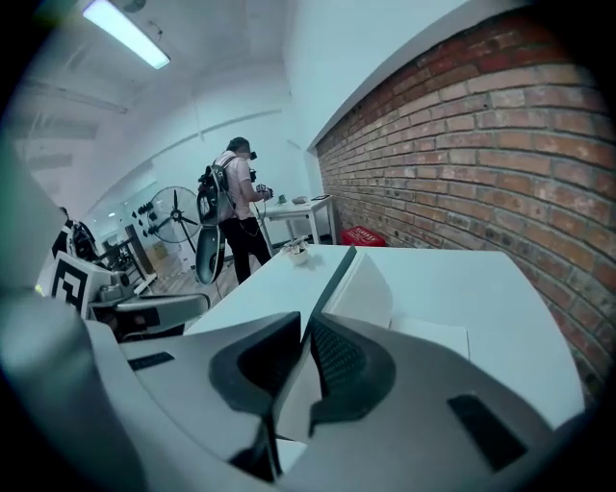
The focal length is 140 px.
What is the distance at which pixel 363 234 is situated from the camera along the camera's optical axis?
41.50 inches

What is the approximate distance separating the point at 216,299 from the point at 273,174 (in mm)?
1860

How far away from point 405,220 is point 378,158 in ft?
1.35

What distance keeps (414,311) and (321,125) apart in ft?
4.62

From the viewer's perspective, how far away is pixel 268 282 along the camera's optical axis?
1.329ft

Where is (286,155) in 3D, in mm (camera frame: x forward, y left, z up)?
(1902, 313, 1272)

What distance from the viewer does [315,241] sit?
4.761 ft

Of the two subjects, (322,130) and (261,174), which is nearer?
(322,130)

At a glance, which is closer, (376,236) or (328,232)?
(376,236)

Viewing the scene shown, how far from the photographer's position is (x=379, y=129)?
2.124 ft

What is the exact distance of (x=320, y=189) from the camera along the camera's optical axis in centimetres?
208.9

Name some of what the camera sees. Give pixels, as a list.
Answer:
- cover (337,280)
- curved white page (371,287)

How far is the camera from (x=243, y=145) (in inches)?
41.78

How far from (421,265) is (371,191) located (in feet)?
2.54

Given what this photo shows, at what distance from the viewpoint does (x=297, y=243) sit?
0.42 m

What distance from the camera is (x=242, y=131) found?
168.0 centimetres

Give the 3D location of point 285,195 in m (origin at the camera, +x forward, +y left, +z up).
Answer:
(2.090, 0.337, 0.708)

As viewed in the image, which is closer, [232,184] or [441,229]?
[441,229]
